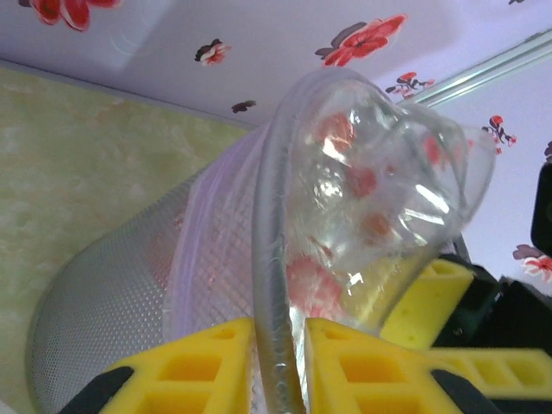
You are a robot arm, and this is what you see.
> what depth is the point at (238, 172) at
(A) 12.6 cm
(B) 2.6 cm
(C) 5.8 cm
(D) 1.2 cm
(A) 12.6 cm
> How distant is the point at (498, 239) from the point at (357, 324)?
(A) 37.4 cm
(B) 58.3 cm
(B) 58.3 cm
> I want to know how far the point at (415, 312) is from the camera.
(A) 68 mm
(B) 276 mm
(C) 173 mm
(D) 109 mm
(C) 173 mm
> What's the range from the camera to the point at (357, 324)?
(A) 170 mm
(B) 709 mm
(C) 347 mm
(A) 170 mm
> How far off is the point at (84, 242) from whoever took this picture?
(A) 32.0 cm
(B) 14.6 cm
(A) 32.0 cm
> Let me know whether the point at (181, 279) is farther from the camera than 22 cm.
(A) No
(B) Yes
(A) No
